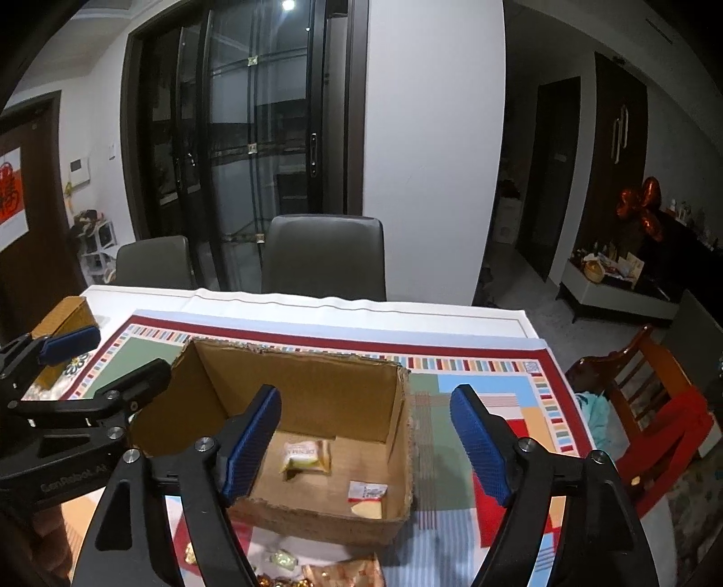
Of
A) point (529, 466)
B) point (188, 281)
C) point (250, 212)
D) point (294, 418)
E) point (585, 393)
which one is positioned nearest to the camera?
point (529, 466)

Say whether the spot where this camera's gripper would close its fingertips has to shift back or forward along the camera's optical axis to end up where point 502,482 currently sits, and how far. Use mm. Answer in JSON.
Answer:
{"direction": "back", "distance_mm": 64}

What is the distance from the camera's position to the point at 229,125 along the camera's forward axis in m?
1.093

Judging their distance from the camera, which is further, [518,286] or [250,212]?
[518,286]

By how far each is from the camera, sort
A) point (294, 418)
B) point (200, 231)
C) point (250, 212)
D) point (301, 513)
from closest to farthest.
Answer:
point (301, 513) → point (294, 418) → point (250, 212) → point (200, 231)

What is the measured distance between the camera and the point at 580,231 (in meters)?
1.718

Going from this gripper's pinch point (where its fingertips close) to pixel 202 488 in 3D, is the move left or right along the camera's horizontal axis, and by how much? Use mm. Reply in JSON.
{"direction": "left", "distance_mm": 46}

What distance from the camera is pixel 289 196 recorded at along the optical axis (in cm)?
131.5

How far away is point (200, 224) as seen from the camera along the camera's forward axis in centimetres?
148.0

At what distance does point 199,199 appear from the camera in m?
1.377

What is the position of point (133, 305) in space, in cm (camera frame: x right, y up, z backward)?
(-64.9, 1.5, -58.2)

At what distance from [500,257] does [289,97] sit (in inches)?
101.11

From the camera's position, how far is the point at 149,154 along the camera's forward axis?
4.095ft

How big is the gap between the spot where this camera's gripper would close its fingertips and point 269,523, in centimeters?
17.3

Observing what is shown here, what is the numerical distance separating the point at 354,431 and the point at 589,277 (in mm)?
2135

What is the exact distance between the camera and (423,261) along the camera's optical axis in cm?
130.7

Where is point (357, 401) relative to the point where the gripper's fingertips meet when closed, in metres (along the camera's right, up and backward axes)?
(-0.009, -0.059, -0.155)

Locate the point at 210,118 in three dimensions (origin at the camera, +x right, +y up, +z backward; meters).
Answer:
(-0.836, 1.042, -1.067)

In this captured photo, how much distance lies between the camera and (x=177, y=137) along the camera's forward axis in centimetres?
113.8

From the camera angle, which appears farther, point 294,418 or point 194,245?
point 194,245

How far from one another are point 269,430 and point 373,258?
73.1 centimetres

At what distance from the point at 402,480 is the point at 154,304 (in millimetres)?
734

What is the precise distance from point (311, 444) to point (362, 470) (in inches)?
2.68

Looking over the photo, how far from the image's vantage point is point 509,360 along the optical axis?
0.462m

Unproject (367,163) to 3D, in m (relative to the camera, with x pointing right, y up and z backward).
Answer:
(0.008, 0.633, -1.077)

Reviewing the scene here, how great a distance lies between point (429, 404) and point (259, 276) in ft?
4.898

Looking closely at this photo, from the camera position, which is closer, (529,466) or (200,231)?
(529,466)
